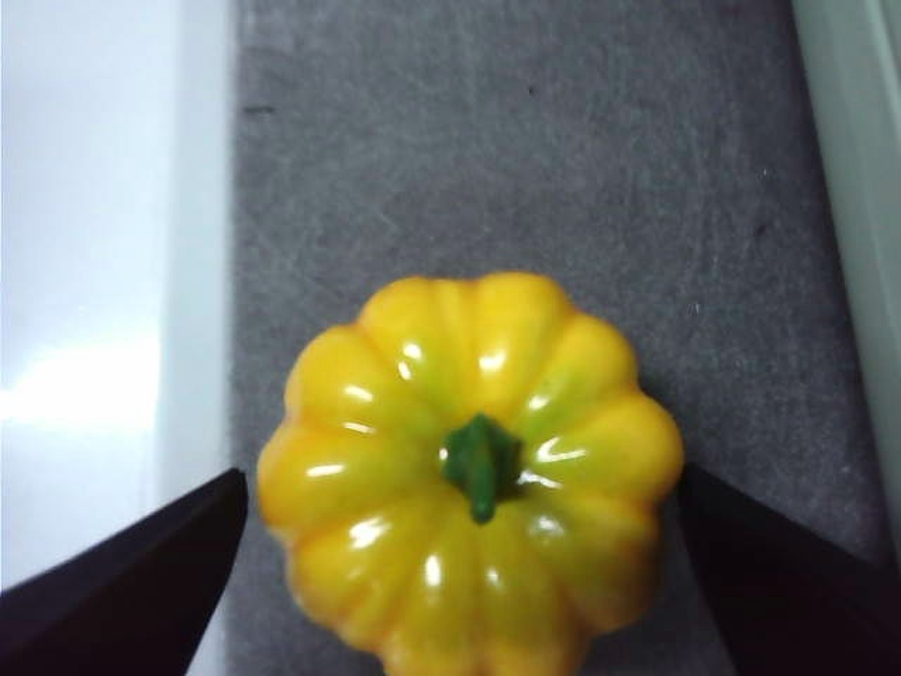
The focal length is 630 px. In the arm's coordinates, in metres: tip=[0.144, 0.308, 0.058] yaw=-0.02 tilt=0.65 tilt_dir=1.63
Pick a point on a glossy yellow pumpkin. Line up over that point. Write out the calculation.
Glossy yellow pumpkin: at (465, 472)
Spot straight below the gripper: (466, 488)
Error right in the image ~ 0.000 m
Error up in the image ~ 0.002 m
Image right, in the arm's axes = (cos(yaw), sin(yaw)) = (cos(-0.02), sin(-0.02)) = (1.000, -0.020)
Image up, in the arm's axes = (-sin(yaw), cos(yaw)) = (0.020, 1.000)
Move = error right * image right + error up * image up = 0.000 * (1.000, -0.020) + 0.002 * (0.020, 1.000) = (0.000, 0.002) m
New position = tip + move = (0.144, 0.308) + (0.000, 0.002) = (0.144, 0.310) m
Length of the move = sqrt(0.000**2 + 0.002**2) = 0.002 m
Lined up before the move (within 0.02 m)? 0.002 < 0.02, so yes
